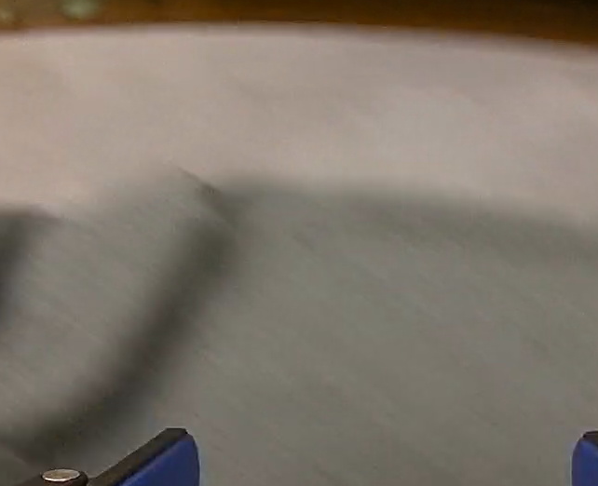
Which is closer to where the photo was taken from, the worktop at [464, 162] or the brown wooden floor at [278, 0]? worktop
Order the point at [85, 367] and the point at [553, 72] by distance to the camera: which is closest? point at [85, 367]
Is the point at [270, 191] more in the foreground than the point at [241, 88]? yep
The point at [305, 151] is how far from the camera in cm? 44.1
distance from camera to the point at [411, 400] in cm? 28.5
